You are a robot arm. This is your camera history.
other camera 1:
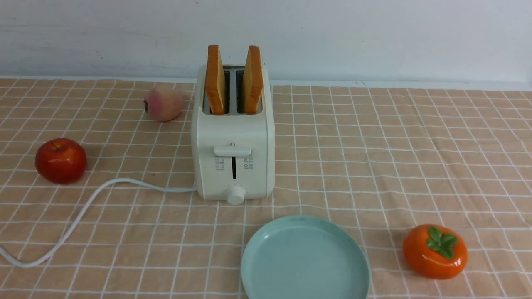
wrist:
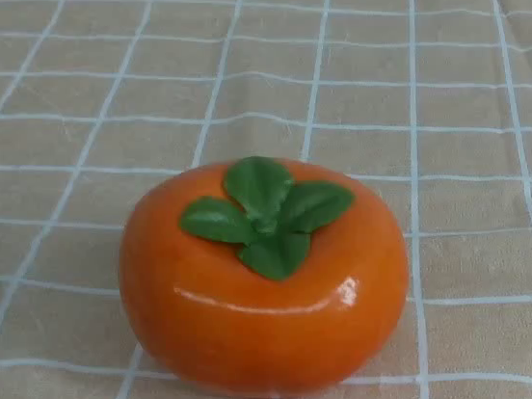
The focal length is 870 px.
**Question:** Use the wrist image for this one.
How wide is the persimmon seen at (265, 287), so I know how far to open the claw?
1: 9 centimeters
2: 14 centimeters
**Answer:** 1

